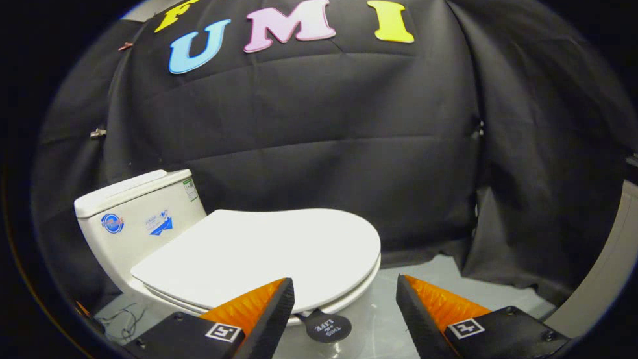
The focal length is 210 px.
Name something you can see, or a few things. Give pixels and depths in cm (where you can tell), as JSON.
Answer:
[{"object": "small round black tag", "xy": [326, 328]}, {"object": "pale glossy floor", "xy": [392, 341], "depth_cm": 36.0}]

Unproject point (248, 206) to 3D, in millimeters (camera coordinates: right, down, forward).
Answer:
(-273, 112, 778)

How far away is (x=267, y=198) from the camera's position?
772 mm

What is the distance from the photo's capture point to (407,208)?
2.529 ft

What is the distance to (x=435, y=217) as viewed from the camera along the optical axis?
2.554 feet

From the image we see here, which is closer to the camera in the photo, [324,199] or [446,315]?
[446,315]

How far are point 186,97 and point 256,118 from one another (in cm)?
36.4

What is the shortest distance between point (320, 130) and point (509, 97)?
732 mm

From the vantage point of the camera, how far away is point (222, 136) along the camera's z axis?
0.727 m

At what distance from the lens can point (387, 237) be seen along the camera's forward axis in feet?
2.626

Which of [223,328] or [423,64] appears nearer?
[223,328]

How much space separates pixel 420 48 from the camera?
62.7cm

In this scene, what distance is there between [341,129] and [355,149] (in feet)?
0.312

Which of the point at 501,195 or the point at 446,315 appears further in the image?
the point at 501,195

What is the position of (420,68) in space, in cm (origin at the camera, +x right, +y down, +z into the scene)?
(37.0, -50.7, 65.1)

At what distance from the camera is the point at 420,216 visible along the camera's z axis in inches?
30.64

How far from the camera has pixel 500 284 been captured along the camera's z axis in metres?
0.524

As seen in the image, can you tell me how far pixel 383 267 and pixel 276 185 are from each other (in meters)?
0.552
